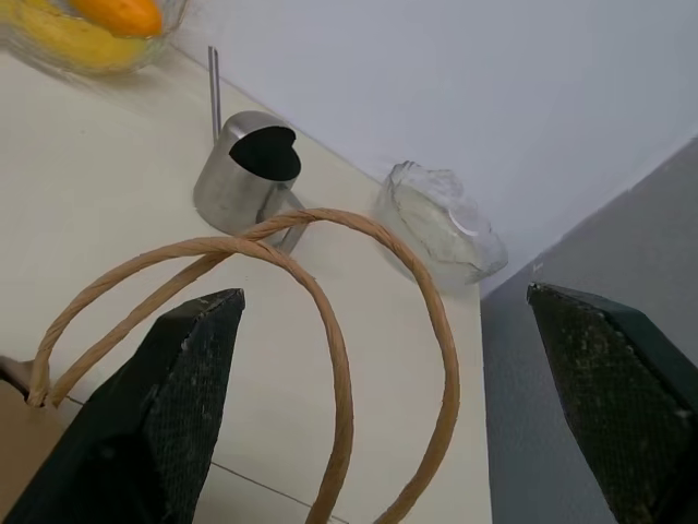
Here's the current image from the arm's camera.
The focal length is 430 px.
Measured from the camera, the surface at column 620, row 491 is 70mm away.
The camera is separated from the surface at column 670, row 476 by 60mm.
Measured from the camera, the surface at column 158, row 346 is 71mm away.
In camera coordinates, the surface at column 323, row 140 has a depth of 568mm.
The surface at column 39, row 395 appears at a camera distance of 168mm.
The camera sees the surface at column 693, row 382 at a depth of 62mm.
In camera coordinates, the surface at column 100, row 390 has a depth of 64mm.
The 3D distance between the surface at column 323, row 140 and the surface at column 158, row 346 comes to 527mm.
